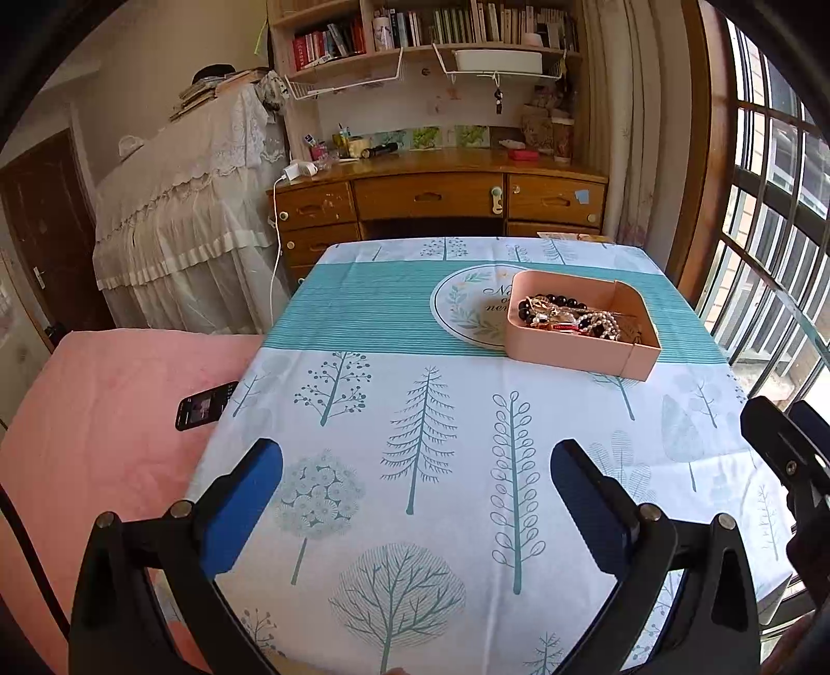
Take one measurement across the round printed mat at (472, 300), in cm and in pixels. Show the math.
True span ~ 11.1 cm
Opposite edges: (432, 291), (507, 308)
Span in pixels = sqrt((507 - 432)**2 + (308 - 291)**2) = 77 px
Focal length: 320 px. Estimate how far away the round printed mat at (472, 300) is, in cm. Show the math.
Depth = focal length * true span / span in pixels = 320 * 11.1 / 77 = 46.1 cm
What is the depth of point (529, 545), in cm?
19.9
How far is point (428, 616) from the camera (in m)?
0.169
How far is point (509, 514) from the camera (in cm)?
22.0
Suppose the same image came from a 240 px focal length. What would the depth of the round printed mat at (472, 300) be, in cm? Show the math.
Depth = focal length * true span / span in pixels = 240 * 11.1 / 77 = 34.6 cm
